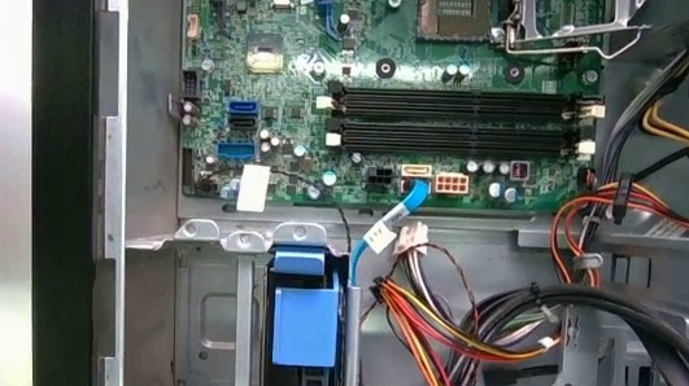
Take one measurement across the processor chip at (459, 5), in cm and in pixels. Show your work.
True size ≈ 4.0 cm
Edges: (420, 3), (489, 7)
Apparent size = √((489 − 420)² + (7 − 3)²) = 69 px
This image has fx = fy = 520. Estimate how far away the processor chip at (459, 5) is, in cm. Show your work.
Depth = focal length × true size ÷ apparent size = 520 × 4.0 ÷ 69 = 30.1 cm
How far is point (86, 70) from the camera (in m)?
0.153
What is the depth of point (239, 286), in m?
0.175
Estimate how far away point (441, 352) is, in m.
0.294
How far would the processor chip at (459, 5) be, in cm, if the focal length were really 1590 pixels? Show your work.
Depth = focal length × true size ÷ apparent size = 1590 × 4.0 ÷ 69 = 92.2 cm
